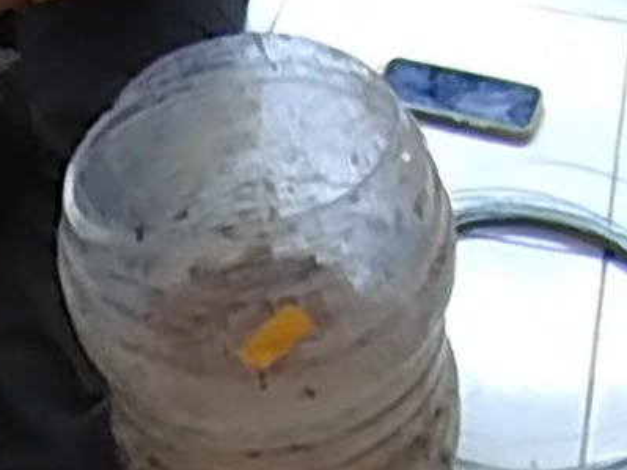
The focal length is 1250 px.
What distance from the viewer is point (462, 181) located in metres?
1.252

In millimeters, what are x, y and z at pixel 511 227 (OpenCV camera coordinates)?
(187, -7, 1163)

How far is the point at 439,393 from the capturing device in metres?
0.848

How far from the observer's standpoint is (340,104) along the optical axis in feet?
2.810

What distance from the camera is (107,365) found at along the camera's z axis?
75.0cm

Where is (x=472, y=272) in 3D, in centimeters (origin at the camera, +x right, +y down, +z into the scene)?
(22.8, 5.4, 177.2)

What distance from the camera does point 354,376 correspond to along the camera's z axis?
716 millimetres

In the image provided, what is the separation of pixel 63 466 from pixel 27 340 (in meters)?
0.109

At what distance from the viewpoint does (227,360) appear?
0.701 meters

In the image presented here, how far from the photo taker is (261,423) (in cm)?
73.7

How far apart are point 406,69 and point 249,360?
65.4 cm

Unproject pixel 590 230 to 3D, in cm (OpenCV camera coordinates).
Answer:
(25.1, -0.4, 111.4)

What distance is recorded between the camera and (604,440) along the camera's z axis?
0.971 metres

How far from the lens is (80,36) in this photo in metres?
1.212
